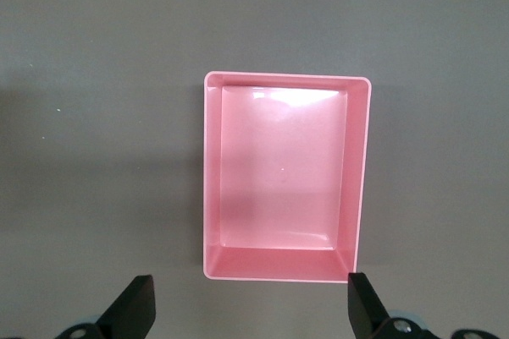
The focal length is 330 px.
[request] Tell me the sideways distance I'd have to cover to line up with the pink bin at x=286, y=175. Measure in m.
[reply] 0.039 m right.
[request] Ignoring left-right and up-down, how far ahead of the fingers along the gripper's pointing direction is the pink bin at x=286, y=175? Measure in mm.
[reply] Approx. 429 mm.
